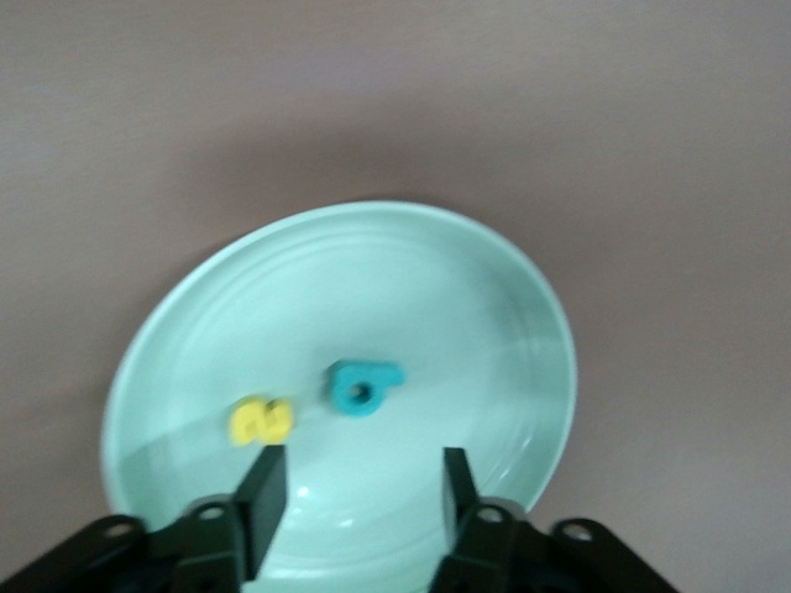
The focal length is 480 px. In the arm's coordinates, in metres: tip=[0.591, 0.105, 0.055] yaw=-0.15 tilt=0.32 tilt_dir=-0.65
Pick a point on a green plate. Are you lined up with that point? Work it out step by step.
Green plate: pixel (519, 310)
Going straight down, the gripper lands at: (340, 405)
Error right in the image ≈ 0.082 m
Error up in the image ≈ 0.038 m
Image right, in the arm's axes = (cos(yaw), sin(yaw)) = (cos(-0.15), sin(-0.15)) = (0.989, -0.149)
Image up, in the arm's axes = (-sin(yaw), cos(yaw)) = (0.149, 0.989)
Move = error right × image right + error up × image up = 0.082 × (0.989, -0.149) + 0.038 × (0.149, 0.989) = (0.087, 0.025) m
New position = tip + move = (0.591, 0.105) + (0.087, 0.025) = (0.678, 0.130) m
Distance to move = √(0.087² + 0.025²) = 0.091 m
Lined up (within 0.02 m)? 0.091 ≥ 0.02, so no
